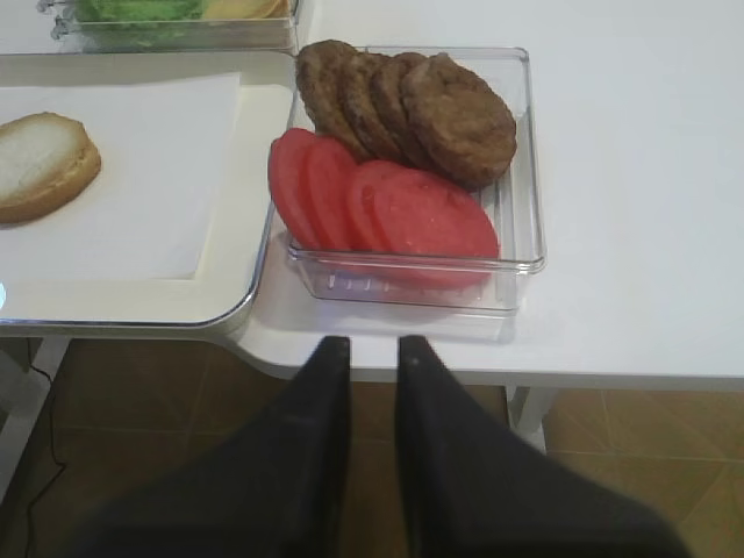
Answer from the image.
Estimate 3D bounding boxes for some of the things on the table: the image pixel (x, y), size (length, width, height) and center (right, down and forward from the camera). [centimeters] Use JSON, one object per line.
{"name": "clear plastic container", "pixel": [512, 204], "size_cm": [20.0, 12.8, 5.1], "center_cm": [4.4, -6.9, 35.6]}

